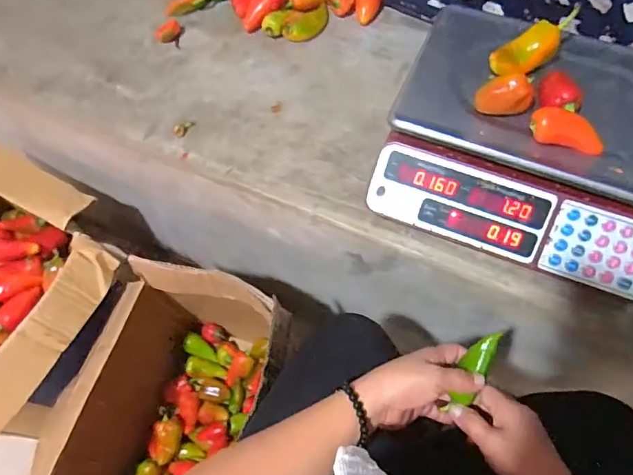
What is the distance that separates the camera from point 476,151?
536 mm

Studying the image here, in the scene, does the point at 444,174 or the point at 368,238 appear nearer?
the point at 444,174

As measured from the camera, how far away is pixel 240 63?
760mm

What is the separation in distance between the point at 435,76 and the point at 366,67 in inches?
7.54

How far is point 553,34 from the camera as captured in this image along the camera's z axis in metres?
0.53

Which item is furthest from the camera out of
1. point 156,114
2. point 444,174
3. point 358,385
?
point 156,114

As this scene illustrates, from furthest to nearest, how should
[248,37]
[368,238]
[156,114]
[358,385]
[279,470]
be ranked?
1. [248,37]
2. [156,114]
3. [368,238]
4. [358,385]
5. [279,470]

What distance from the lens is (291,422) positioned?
15.68 inches

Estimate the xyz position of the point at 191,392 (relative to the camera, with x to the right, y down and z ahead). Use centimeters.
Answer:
(-24.4, 30.3, 94.8)

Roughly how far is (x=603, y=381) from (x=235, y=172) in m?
0.58

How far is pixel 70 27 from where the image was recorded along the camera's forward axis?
2.743ft

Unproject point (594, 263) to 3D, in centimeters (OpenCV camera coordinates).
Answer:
(30.9, 2.8, 51.0)

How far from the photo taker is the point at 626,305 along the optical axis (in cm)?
53.3

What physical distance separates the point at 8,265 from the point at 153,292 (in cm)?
23.7

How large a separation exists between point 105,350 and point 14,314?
0.541 ft

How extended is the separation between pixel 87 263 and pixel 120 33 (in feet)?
1.24

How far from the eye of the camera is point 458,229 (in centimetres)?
55.3

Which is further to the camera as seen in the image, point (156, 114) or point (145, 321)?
point (145, 321)

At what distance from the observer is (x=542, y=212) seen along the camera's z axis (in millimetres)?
518

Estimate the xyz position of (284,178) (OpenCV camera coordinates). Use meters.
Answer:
(-0.043, -0.082, 0.656)

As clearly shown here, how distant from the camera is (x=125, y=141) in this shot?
0.72m

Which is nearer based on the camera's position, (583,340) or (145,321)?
(583,340)

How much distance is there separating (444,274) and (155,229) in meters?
0.63
